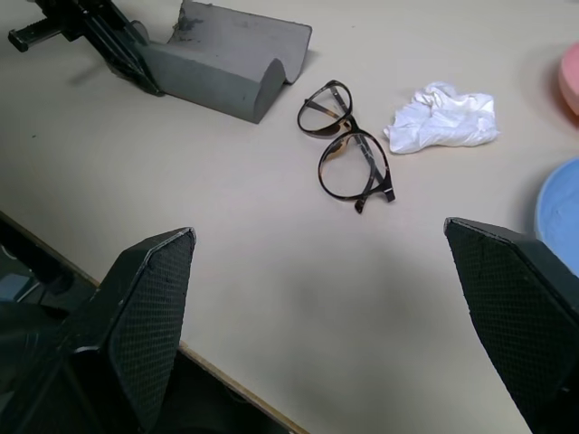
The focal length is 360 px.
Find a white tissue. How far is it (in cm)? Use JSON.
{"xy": [441, 117], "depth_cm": 27.4}
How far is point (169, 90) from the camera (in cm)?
30.7
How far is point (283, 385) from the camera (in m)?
0.175
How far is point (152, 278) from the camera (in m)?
0.072
